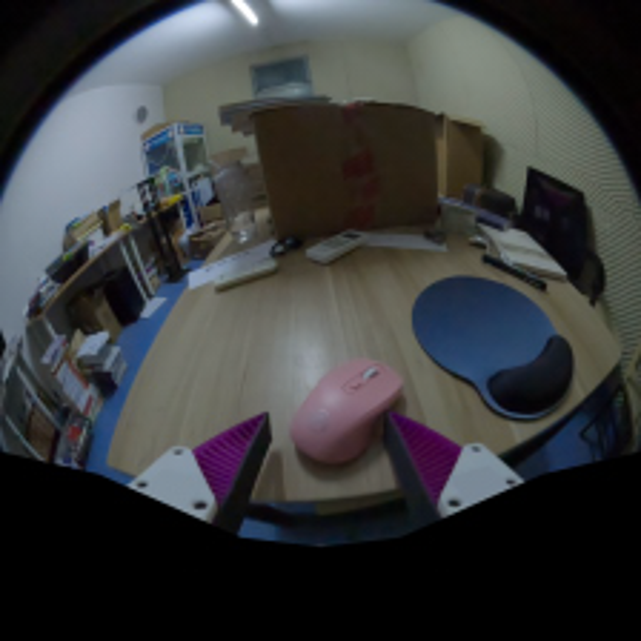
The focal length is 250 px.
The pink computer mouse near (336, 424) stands 40 mm high.
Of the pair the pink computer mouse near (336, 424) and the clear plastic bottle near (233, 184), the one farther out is the clear plastic bottle.
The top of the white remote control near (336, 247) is 18 mm above the tabletop.
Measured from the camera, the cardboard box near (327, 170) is 456 mm away.
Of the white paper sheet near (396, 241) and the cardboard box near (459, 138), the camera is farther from the cardboard box.
